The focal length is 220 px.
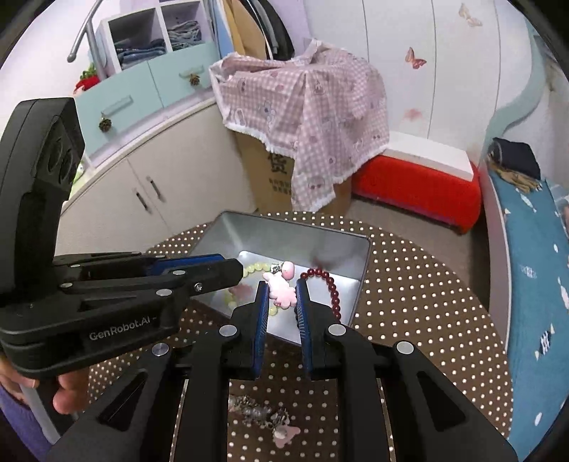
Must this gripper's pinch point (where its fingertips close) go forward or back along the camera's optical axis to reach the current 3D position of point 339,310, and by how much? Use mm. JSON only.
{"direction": "forward", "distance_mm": 60}

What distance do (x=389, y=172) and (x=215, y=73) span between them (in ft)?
3.21

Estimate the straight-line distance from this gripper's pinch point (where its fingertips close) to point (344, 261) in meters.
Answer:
0.09

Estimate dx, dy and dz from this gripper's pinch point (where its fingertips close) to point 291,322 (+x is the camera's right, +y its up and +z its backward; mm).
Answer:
(9, -42, -61)

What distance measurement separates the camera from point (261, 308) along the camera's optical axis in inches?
3.74

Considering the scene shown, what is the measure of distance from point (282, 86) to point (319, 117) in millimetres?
167

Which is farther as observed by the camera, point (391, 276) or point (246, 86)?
point (246, 86)

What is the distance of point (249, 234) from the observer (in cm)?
22.4

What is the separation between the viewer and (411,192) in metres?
1.03

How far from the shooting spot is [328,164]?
0.75 metres

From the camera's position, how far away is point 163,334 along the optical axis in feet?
0.22

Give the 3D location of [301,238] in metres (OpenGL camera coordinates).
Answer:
(0.018, -0.001, -0.195)

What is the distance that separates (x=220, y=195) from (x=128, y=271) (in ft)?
3.17

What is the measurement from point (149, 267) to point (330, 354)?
0.12m

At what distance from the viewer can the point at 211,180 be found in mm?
959

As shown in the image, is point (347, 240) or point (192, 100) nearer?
point (347, 240)

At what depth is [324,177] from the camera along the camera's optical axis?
0.76m

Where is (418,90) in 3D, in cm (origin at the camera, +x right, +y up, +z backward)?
(78.8, 83.9, -86.3)

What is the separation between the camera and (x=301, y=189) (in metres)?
0.74

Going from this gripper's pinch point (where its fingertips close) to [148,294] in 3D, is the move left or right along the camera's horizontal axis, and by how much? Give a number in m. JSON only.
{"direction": "left", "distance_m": 0.053}

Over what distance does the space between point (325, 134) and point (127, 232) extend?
0.81 meters

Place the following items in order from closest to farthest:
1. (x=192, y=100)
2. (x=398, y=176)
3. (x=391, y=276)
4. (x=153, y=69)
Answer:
(x=391, y=276) → (x=153, y=69) → (x=192, y=100) → (x=398, y=176)

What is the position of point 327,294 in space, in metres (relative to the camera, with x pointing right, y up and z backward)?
(0.045, -0.055, -0.206)

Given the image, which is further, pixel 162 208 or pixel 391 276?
pixel 162 208

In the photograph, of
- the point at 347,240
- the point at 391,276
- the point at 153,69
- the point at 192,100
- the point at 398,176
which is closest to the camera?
the point at 347,240

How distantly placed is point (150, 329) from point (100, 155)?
34.47 inches

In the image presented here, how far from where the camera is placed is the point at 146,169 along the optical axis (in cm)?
67.6
